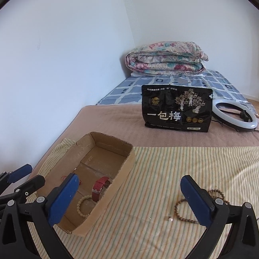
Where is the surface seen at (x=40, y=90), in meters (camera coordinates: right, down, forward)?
(-0.380, -0.178, 0.410)

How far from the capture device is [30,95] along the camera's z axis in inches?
14.30

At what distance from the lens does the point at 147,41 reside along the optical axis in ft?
3.995

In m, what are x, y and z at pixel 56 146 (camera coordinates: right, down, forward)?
(-0.307, 0.065, 0.447)

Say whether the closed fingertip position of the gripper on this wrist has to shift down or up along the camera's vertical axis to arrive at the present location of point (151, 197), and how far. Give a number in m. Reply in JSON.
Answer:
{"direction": "down", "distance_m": 0.106}

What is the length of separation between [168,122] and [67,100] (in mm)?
496

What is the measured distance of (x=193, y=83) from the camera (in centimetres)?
78.7

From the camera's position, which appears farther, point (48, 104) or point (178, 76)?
point (178, 76)

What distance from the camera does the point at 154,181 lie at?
0.895 ft

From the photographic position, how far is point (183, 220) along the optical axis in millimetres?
179

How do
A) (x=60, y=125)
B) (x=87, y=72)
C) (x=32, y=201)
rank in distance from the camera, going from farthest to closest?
(x=87, y=72), (x=60, y=125), (x=32, y=201)

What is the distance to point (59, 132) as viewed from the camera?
53.3 cm

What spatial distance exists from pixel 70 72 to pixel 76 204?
607 millimetres

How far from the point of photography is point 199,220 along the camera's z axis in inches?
2.23

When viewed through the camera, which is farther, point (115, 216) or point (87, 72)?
point (87, 72)

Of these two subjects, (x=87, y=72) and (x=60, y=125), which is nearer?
(x=60, y=125)

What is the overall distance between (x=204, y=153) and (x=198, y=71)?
918mm

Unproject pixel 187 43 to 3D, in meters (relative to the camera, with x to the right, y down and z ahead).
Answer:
(0.487, -0.732, 0.757)

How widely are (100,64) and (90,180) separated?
2.529ft

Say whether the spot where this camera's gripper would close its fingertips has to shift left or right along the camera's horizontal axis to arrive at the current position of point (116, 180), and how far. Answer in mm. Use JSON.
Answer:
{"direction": "left", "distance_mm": 27}

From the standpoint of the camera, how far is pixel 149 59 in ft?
3.133

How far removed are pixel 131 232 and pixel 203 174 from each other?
8.52 inches

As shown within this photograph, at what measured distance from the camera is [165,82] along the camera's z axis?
0.841 meters

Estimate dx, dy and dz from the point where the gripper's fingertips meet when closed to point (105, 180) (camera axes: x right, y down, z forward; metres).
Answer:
(-0.052, 0.064, 0.116)

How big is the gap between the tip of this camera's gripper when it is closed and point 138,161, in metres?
0.212

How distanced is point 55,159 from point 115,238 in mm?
350

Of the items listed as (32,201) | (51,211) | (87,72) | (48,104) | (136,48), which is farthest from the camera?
(136,48)
